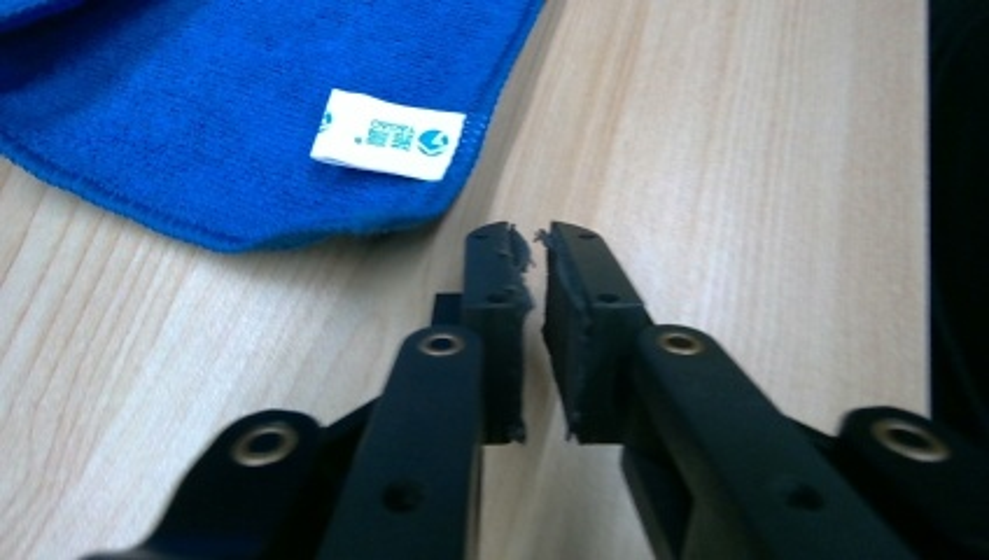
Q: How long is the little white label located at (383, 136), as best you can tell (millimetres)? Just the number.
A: 36
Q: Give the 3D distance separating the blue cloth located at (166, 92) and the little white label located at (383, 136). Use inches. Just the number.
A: 2.6
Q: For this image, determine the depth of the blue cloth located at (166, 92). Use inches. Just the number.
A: 5.6
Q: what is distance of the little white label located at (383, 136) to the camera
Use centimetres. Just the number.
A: 13.3
